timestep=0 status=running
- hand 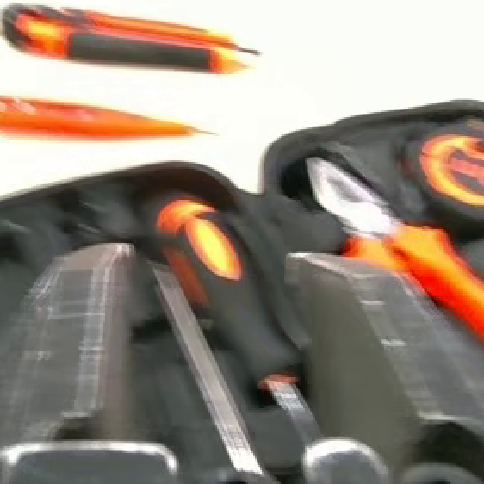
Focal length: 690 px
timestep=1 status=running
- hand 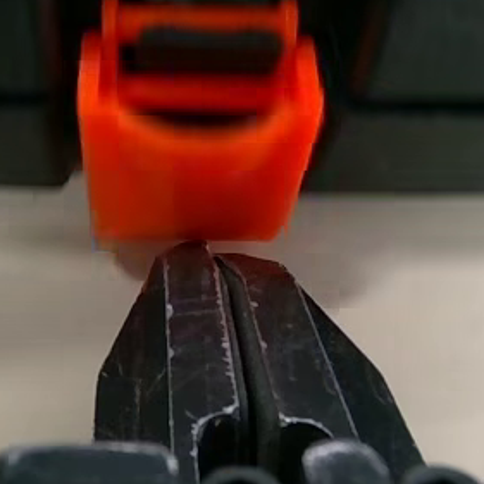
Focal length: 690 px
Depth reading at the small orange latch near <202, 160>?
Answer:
7.4 cm.
